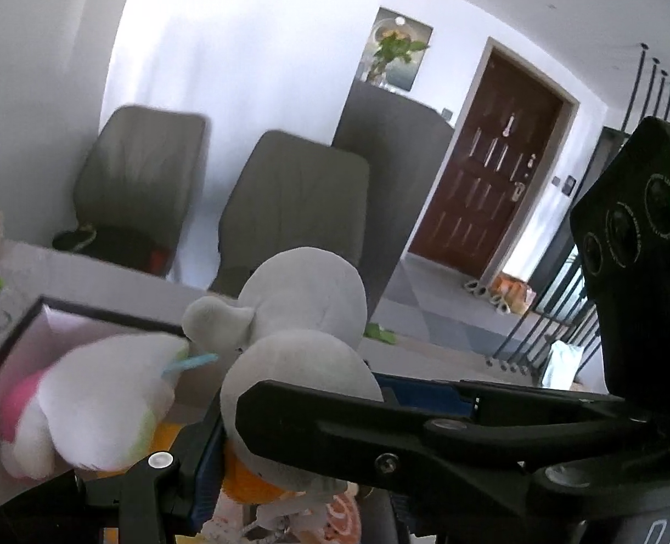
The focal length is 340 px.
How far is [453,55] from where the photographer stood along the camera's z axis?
6.932 feet

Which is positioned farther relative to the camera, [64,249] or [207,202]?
[207,202]

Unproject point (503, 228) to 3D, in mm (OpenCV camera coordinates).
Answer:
(1635, -450, 2974)

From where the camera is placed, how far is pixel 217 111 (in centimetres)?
115.5

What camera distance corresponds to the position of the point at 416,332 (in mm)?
1982

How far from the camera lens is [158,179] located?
3.529 feet

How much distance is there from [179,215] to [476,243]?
8.938 ft

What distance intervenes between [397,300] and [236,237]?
1.41 meters

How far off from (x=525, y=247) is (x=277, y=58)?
2798mm

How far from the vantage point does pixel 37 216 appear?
87.5cm

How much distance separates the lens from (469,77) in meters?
2.20

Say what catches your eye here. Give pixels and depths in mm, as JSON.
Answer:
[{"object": "white plush", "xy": [90, 406], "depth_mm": 148}]

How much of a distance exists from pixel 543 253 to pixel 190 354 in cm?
342.6

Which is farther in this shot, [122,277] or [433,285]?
[433,285]

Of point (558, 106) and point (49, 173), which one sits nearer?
point (49, 173)

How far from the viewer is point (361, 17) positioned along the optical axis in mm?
990

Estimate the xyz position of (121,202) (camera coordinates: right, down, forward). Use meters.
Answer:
(-0.779, -0.278, 1.053)

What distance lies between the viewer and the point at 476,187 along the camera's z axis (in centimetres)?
280.7
